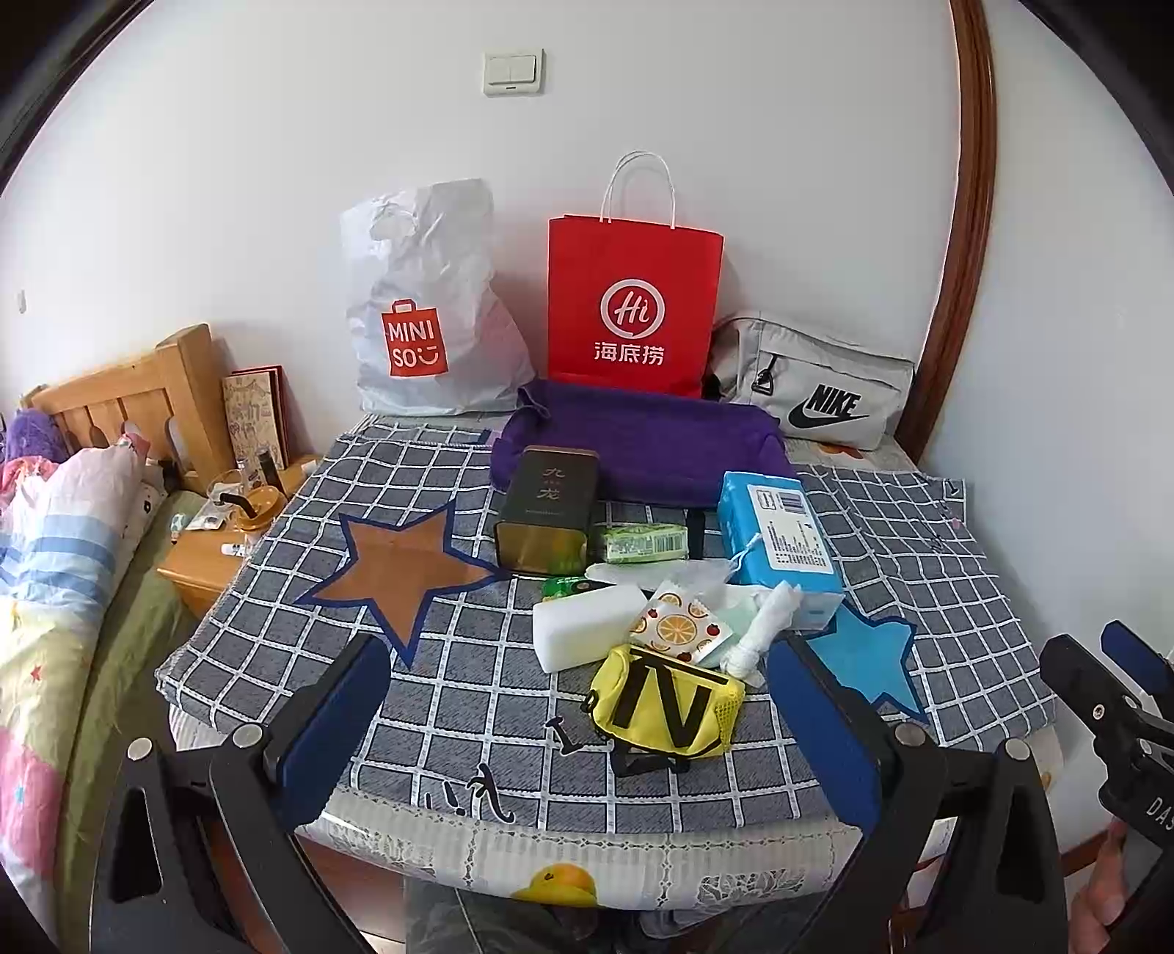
Would tapping the blue tissue pack from the left move it closer to the middle of the image?
Answer:
No
With y measured upward from the image's bottom edge, which of the blue tissue pack or the yellow pouch comes first when sorting by y descending?
Answer:
The blue tissue pack
